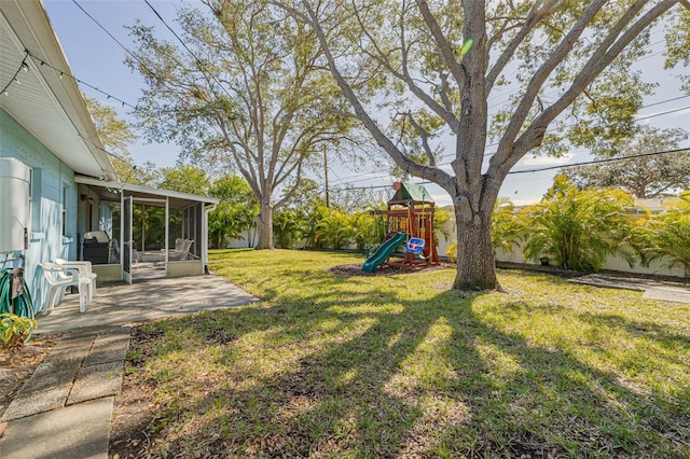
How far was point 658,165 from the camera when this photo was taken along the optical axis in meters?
22.1

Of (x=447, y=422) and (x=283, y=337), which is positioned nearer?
(x=447, y=422)

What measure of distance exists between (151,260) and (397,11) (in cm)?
1228

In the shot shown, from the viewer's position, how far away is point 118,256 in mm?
9398

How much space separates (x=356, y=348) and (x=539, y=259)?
8715mm

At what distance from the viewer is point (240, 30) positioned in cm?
1247

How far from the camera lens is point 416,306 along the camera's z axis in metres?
5.14

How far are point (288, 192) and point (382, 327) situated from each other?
16934 millimetres

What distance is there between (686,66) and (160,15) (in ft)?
38.8

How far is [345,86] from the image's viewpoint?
7.11 metres

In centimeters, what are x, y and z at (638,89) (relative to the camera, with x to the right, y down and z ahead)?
(719, -342, 748)

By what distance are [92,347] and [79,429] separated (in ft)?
5.97

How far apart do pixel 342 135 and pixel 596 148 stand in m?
11.3

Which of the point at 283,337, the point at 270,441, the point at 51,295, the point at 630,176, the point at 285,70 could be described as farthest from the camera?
the point at 630,176

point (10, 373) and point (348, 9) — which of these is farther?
point (348, 9)

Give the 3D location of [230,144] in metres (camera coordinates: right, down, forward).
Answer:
(-5.89, -4.34, 15.69)

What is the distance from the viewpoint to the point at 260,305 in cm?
536

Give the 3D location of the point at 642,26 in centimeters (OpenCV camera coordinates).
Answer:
(473, -324, 487)

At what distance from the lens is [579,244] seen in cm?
858

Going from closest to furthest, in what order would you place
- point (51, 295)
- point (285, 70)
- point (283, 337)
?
point (283, 337), point (51, 295), point (285, 70)

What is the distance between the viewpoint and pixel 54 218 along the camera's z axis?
5816 millimetres

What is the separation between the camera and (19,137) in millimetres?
4152

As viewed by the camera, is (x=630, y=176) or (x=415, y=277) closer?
(x=415, y=277)
